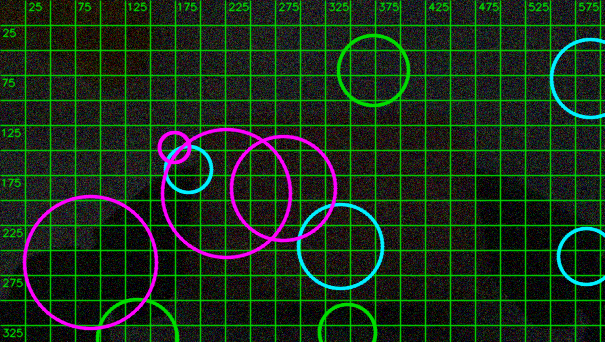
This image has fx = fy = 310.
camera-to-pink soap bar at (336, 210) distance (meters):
0.072
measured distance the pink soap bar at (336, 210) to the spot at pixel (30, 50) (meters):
0.159
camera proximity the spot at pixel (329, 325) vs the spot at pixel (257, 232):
spot at pixel (257, 232)
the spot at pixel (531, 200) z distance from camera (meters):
0.071
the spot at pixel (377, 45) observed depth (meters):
0.133
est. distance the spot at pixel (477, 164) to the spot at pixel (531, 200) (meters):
0.044
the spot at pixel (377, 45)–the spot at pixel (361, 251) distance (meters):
0.099
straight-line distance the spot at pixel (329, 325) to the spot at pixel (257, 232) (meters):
0.045
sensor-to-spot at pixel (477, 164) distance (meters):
0.112
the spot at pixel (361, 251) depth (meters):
0.069
